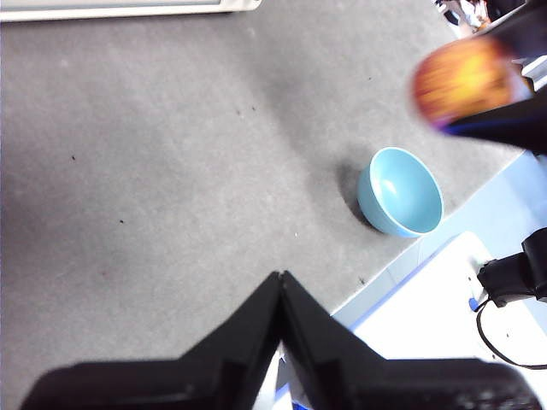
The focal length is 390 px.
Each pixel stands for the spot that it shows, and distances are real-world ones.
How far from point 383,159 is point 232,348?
459mm

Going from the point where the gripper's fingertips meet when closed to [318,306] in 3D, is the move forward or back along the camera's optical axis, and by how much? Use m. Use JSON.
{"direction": "back", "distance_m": 0.020}

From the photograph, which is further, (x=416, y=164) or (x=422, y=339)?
(x=416, y=164)

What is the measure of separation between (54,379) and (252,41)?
534 mm

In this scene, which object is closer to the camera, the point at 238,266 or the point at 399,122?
the point at 238,266

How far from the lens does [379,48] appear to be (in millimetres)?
679

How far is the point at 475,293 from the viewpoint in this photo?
1.805 feet

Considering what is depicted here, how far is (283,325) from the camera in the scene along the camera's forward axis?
112 millimetres

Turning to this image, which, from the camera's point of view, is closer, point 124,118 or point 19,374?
point 19,374

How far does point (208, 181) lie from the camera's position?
41.2 centimetres

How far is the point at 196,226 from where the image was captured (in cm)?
38.5

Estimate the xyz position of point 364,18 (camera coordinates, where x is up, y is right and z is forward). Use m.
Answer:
(0.333, 0.150, 0.693)

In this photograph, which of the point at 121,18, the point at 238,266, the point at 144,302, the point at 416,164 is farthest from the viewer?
the point at 416,164

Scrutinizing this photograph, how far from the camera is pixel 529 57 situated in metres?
0.230

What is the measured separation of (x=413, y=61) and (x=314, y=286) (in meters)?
0.506

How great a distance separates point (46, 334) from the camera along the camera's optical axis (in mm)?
293

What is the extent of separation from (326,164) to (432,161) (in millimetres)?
224

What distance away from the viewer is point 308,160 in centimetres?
49.7

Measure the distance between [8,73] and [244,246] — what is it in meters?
0.270

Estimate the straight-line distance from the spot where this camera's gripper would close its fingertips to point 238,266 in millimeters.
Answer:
273

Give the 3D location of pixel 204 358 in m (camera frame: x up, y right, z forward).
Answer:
(-0.031, -0.015, 0.079)

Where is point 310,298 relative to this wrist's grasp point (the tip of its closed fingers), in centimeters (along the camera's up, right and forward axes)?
(0.4, 0.8, -1.5)

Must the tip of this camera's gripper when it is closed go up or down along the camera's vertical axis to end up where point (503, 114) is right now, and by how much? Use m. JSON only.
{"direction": "up", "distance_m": 0.080}

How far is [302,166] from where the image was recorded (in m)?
0.488

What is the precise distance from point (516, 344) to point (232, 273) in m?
0.431

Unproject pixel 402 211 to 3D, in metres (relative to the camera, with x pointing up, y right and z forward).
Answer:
(-0.008, 0.168, 0.534)

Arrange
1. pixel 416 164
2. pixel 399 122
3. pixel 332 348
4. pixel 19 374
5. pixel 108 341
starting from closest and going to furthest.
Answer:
pixel 332 348, pixel 19 374, pixel 108 341, pixel 416 164, pixel 399 122
